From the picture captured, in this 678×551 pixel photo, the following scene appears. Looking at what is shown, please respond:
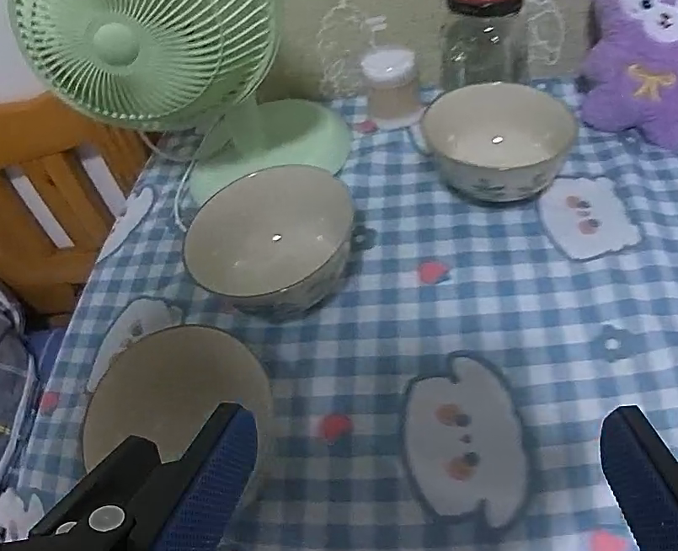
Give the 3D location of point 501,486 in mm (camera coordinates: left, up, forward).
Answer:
(-92, -125, 277)

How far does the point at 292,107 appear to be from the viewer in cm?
54.8

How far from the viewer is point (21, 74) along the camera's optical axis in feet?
1.836

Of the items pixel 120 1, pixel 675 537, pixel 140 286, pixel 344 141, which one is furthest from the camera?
pixel 344 141

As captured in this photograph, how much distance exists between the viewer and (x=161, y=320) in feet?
1.363

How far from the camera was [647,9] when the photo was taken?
0.364m

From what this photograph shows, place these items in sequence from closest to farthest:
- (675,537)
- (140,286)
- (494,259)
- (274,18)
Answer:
(675,537) → (274,18) → (494,259) → (140,286)

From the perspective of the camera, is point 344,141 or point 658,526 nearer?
point 658,526

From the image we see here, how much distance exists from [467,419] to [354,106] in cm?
38.3

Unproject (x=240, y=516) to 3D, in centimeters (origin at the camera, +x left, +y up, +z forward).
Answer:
(6.7, -15.0, 30.0)

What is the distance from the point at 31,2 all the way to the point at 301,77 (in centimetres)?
33.6

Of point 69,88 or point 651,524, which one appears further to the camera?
point 69,88

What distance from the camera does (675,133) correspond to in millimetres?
409

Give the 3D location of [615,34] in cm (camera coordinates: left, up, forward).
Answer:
(-25.1, 23.0, 39.9)

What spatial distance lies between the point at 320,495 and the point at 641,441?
245mm

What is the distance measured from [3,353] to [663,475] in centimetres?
95.9

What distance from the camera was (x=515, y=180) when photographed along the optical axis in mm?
360

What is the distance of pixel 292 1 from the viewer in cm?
49.3

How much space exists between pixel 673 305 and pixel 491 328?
0.458 feet

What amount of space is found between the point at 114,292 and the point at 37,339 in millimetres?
560

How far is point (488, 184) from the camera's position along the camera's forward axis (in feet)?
1.210

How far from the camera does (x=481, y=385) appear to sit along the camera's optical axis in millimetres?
323

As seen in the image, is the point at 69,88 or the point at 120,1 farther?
the point at 69,88
